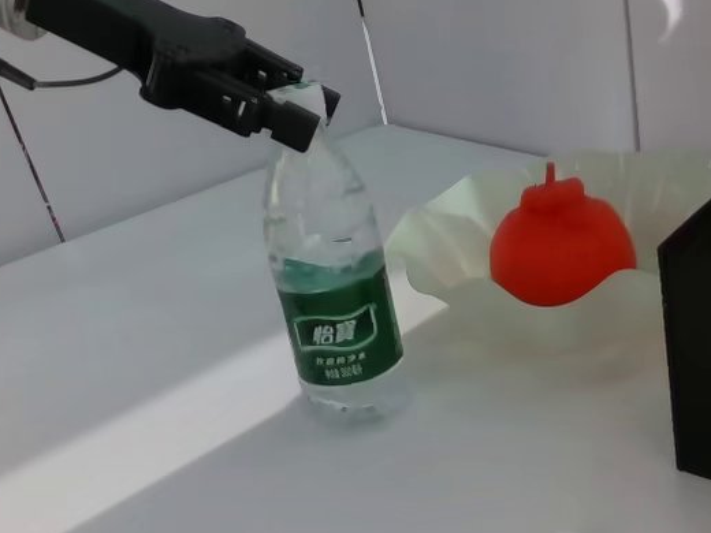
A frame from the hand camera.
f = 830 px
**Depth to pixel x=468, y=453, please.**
I'd say 40.0 centimetres.

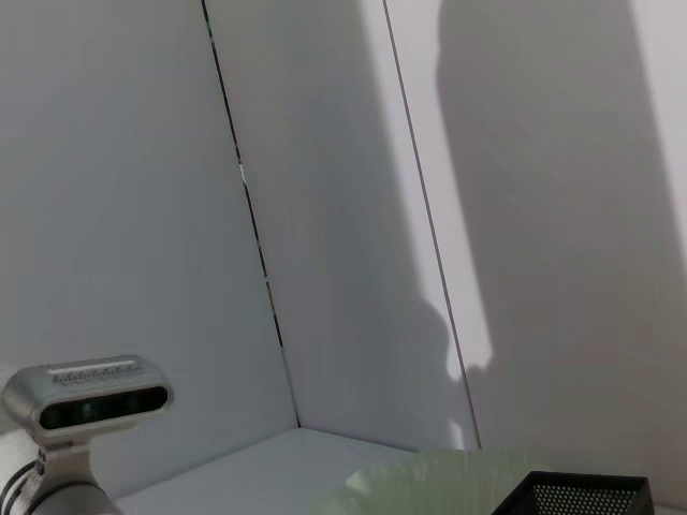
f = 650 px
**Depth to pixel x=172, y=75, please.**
I'd say 99.8 centimetres.

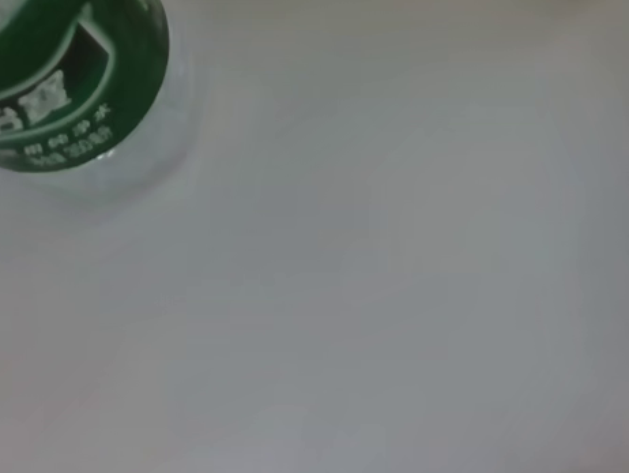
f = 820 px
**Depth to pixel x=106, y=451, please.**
I'd say 21.2 centimetres.

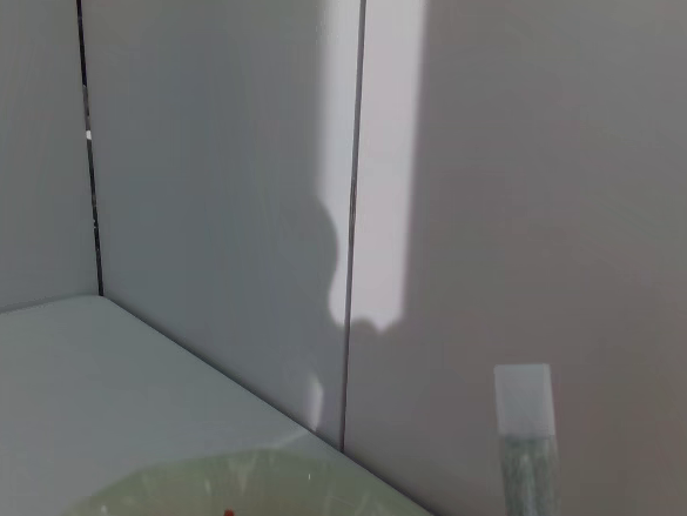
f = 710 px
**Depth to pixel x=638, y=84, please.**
I'd say 31.4 centimetres.

